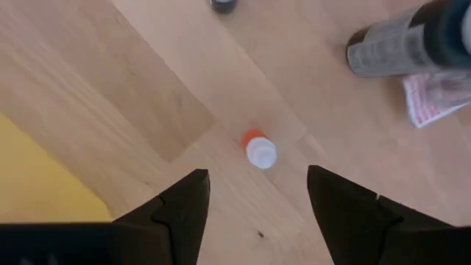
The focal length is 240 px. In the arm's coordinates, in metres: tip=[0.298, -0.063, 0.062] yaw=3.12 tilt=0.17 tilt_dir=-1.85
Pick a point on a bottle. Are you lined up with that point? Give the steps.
Bottle: at (260, 149)
Where the gripper would land: (253, 157)
Offset right in the image ≈ 0.004 m
Offset up in the image ≈ 0.004 m
Image right, in the arm's axes = (cos(yaw), sin(yaw)) = (cos(3.12), sin(3.12)) = (-1.000, 0.022)
Image up, in the arm's axes = (-sin(yaw), cos(yaw)) = (-0.022, -1.000)
Move = offset right × image right + offset up × image up = 0.004 × (-1.000, 0.022) + 0.004 × (-0.022, -1.000) = (-0.004, -0.004) m
Goal = tip + move = (0.298, -0.063) + (-0.004, -0.004) = (0.294, -0.067) m
Length of the move = √((-0.004)² + (-0.004)²) = 0.006 m
Lined up (within 0.02 m)? 0.006 < 0.02, so yes
